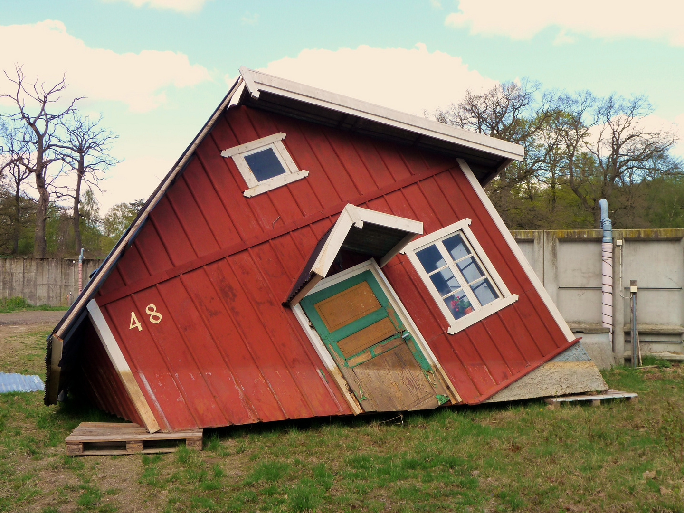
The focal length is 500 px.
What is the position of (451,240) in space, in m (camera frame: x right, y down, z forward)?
(1.64, -0.25, 7.55)

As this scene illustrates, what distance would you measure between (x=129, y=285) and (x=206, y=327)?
3.70 feet

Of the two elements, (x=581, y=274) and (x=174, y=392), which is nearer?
(x=174, y=392)

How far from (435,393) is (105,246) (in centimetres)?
5017

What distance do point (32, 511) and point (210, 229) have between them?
12.3ft

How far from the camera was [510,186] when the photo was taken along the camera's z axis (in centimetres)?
3447

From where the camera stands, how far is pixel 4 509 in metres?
4.30

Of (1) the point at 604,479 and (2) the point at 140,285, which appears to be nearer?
(1) the point at 604,479

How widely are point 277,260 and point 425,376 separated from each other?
2547mm

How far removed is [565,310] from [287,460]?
6.90m

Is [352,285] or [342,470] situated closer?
[342,470]

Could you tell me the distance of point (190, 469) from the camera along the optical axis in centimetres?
527

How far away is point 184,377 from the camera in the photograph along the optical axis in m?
6.41

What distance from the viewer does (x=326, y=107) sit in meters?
7.03

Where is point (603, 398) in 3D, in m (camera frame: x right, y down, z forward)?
(3.67, 1.99, 7.08)

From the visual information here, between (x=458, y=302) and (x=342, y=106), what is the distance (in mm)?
3232

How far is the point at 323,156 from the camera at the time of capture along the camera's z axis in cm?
743

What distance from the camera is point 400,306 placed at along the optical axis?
6.94 metres

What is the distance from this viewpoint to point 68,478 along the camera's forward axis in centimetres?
505

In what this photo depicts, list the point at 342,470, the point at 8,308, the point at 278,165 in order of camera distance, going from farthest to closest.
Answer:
1. the point at 8,308
2. the point at 278,165
3. the point at 342,470

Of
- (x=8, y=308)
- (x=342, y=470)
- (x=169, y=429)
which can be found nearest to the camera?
(x=342, y=470)

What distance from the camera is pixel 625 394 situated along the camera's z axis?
721 cm

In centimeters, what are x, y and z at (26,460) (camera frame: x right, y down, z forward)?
(-345, 224, 552)
